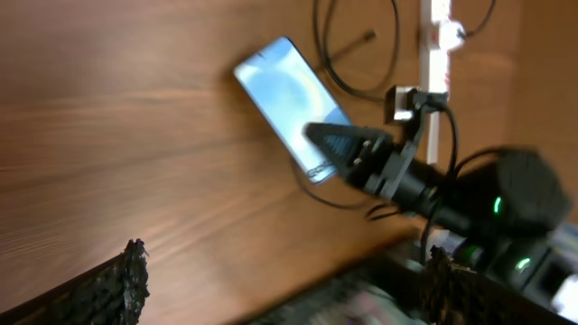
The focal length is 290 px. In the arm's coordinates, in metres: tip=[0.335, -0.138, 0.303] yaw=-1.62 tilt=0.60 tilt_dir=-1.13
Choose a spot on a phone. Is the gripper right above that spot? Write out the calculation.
Phone: pixel (293, 100)
Going straight down, the gripper lands at: (157, 147)
Offset right in the picture ~ 0.135 m
Offset up in the picture ~ 0.058 m
Picture right, in the arm's axes = (cos(yaw), sin(yaw)) = (cos(-1.62), sin(-1.62)) = (-0.049, -0.999)
Picture up, in the arm's axes = (-sin(yaw), cos(yaw)) = (0.999, -0.049)
Move = offset right * picture right + offset up * picture up = 0.135 * (-0.049, -0.999) + 0.058 * (0.999, -0.049) = (0.051, -0.138) m
Target = tip + move = (0.335, -0.138) + (0.051, -0.138) = (0.386, -0.276) m
Distance to move = sqrt(0.051**2 + (-0.138)**2) = 0.147 m
Lined up (within 0.02 m)? 0.147 >= 0.02, so no
